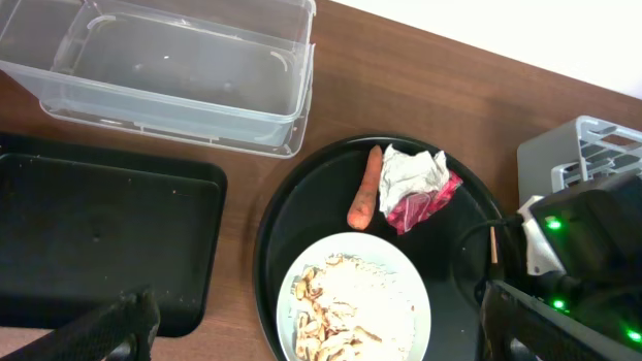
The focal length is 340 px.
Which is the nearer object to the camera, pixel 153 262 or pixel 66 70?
pixel 153 262

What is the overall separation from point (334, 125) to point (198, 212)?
22.5 cm

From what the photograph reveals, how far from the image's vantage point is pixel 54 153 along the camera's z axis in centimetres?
39.0

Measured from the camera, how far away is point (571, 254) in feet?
0.81

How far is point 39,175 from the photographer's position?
383 mm

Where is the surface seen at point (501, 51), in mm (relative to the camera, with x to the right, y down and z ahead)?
(333, -240, 614)

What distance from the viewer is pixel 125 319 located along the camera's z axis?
80 mm

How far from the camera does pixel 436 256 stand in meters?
0.46

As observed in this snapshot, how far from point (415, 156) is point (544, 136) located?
0.703ft

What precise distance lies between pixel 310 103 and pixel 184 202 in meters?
0.22

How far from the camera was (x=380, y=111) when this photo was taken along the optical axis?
1.709 ft

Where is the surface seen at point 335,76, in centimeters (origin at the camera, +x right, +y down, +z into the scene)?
(2.4, -16.2, 52.5)

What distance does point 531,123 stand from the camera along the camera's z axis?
583mm

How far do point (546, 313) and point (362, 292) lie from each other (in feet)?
1.16

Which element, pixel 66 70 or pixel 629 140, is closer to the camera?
pixel 66 70

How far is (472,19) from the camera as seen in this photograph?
563 millimetres

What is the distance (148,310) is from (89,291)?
0.34m

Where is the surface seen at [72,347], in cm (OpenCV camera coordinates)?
(-4.8, 3.2, 6.4)

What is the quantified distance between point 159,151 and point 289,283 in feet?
0.76

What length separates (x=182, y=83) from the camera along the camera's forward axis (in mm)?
461

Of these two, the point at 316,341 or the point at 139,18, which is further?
the point at 139,18

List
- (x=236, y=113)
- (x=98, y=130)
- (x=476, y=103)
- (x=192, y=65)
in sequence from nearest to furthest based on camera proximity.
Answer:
(x=236, y=113) < (x=98, y=130) < (x=192, y=65) < (x=476, y=103)

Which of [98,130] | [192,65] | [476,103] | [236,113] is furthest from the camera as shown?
[476,103]
